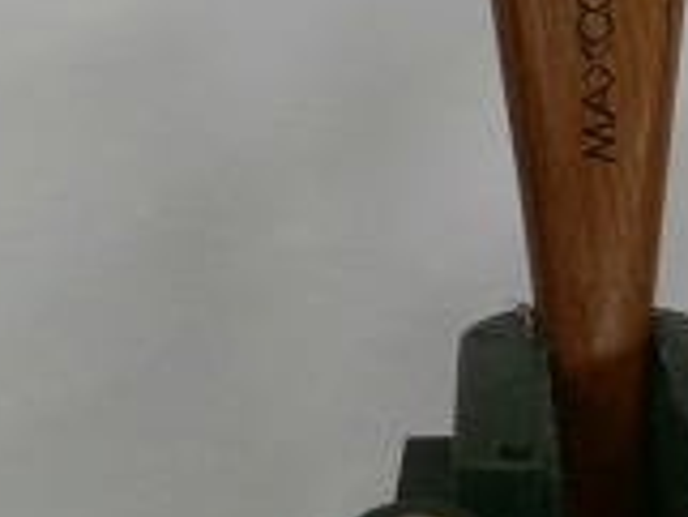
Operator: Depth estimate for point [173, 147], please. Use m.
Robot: 0.198 m.
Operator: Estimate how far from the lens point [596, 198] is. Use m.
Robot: 0.083 m.
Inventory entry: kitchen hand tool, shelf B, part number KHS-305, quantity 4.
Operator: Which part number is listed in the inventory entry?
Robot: The part number listed is KHS-305.
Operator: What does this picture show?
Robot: A brown wooden handle with dark lettering sits between the dark grey-green jaws of a gripper, in front of a plain pale grey background.
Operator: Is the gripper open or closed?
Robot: The gripper appears to be closed around a wooden handle.
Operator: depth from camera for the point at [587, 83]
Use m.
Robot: 0.082 m.
